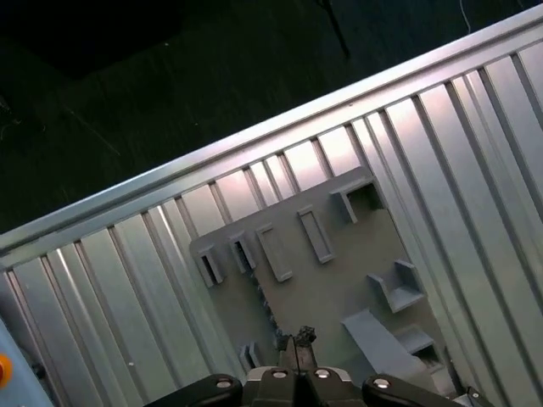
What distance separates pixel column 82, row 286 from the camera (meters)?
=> 0.361 meters.
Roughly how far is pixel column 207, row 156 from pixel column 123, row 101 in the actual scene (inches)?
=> 38.2 inches.
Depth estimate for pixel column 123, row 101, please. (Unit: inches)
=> 45.8 inches.
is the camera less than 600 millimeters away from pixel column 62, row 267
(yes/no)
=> Yes.
